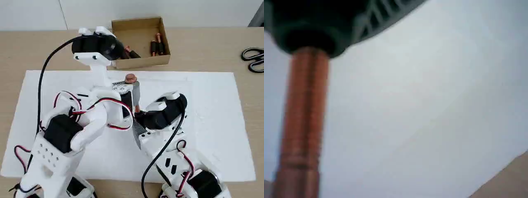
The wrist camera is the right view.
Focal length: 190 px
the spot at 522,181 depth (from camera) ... 23.6 centimetres
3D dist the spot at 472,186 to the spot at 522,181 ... 6.1 centimetres
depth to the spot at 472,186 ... 25.1 centimetres
